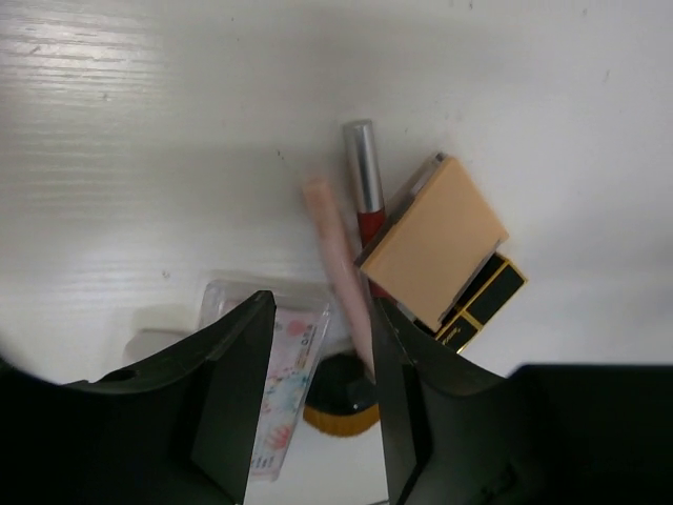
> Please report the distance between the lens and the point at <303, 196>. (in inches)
7.5 inches
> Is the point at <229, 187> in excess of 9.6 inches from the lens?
No
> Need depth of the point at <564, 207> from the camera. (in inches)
9.6 inches
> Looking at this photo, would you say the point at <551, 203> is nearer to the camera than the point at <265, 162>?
No
